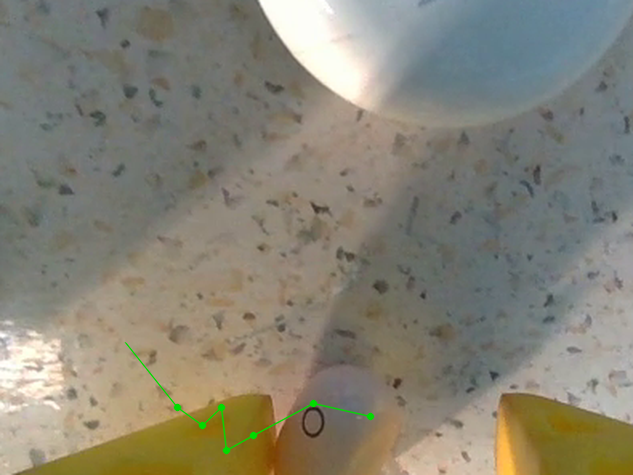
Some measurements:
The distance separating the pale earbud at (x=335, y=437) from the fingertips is 1.3 centimetres.
